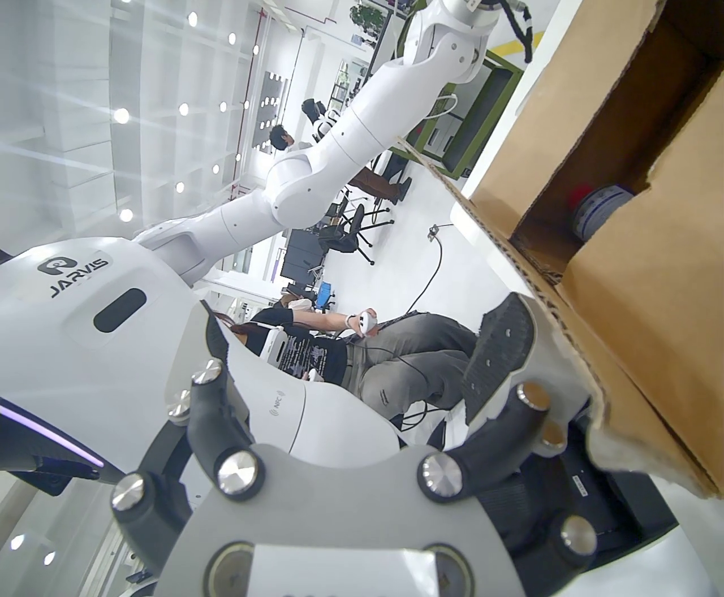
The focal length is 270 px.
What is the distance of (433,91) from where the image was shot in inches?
13.84

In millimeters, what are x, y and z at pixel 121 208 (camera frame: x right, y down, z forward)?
(-3824, -1250, 4141)

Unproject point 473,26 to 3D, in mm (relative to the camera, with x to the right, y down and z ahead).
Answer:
(135, -306, 295)

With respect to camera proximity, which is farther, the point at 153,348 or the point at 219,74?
the point at 219,74

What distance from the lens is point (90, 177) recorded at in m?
3.587

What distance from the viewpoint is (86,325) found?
25.6cm

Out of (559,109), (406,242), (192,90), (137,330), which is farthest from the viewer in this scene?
(192,90)

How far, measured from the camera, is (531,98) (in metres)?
0.239

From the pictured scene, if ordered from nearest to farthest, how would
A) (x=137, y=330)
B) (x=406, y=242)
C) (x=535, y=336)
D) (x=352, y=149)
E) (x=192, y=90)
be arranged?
(x=535, y=336) → (x=137, y=330) → (x=352, y=149) → (x=406, y=242) → (x=192, y=90)

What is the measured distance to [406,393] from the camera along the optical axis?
81.9cm

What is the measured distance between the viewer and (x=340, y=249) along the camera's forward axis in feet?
11.549

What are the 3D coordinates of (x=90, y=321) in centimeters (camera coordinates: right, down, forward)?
(-27.8, 3.6, 26.1)

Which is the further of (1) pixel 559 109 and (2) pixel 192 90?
(2) pixel 192 90

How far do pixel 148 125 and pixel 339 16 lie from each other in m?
4.006

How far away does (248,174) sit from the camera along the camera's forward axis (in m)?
6.372

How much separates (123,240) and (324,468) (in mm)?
454

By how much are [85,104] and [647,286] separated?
5355 mm

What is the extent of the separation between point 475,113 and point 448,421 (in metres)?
1.655

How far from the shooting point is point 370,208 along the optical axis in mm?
3798

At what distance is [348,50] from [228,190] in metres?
3.959

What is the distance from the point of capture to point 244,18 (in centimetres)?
485.5

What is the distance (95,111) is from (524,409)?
5.398 m

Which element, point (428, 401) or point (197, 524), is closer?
point (197, 524)
